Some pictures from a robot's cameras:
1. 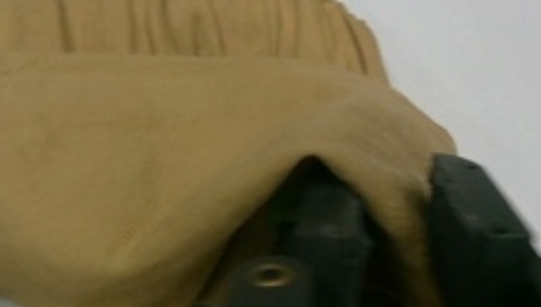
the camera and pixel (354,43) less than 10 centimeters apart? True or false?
false

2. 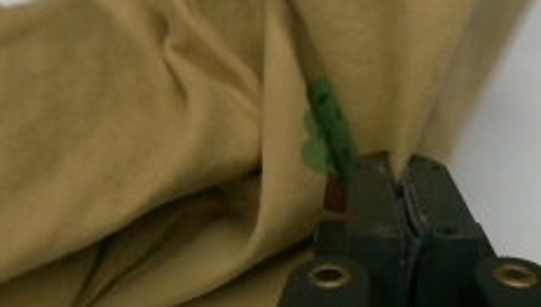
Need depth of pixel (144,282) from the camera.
I'd say 11.6 centimeters.

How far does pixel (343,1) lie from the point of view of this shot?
Somewhere near 10.9 centimeters.

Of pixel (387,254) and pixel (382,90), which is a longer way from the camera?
Pixel (382,90) is deeper.

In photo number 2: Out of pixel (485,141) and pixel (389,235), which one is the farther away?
Pixel (485,141).

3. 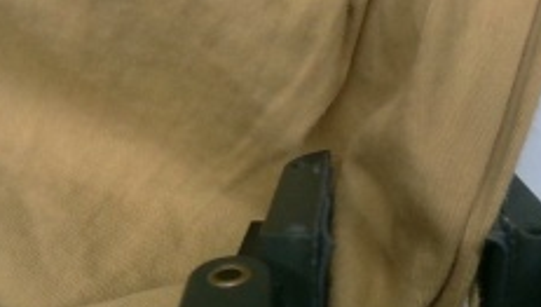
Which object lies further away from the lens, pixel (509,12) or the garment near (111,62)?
That's the garment near (111,62).

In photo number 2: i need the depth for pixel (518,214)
Maybe 15.7 centimeters.

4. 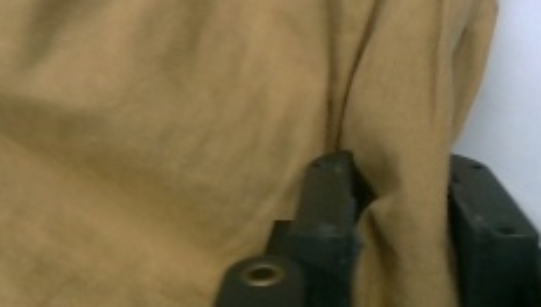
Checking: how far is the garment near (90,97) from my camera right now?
That's 11.5 centimeters.

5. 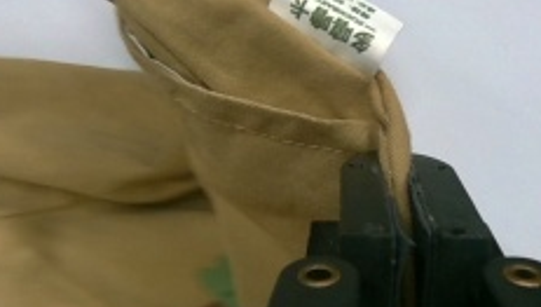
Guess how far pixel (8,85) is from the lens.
About 19.0 centimeters from the camera.

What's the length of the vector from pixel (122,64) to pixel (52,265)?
My estimate is 9.8 centimeters.

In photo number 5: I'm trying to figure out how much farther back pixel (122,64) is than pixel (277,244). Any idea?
8.7 centimeters behind.

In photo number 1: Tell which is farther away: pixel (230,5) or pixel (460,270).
Pixel (230,5) is the more distant one.

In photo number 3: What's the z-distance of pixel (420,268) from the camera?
I'd say 7.5 centimeters.

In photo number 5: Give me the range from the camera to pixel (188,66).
Pixel (188,66) sits about 16.4 centimeters away.

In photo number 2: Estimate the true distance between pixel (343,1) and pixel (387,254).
I'd say 5.9 centimeters.

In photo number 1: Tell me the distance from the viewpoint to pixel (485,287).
Roughly 7.0 centimeters.

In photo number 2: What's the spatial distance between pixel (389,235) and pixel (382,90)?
Approximately 4.3 centimeters.

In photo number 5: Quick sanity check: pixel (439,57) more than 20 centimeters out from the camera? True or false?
true

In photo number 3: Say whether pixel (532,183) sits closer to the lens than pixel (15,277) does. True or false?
false

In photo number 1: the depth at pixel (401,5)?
The camera is 20.3 centimeters from pixel (401,5).

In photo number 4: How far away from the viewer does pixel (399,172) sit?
Looks like 8.6 centimeters.

